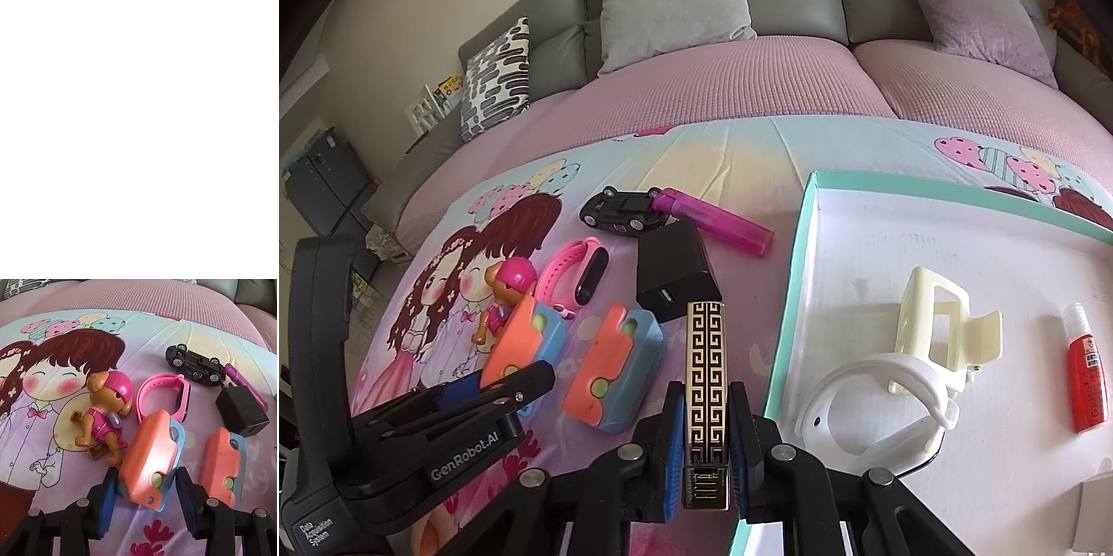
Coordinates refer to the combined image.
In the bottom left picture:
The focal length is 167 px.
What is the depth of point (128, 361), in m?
0.187
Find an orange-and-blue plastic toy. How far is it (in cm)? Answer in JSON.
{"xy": [150, 457], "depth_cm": 10.8}
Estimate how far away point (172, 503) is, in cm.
12.4
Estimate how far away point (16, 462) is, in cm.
12.4
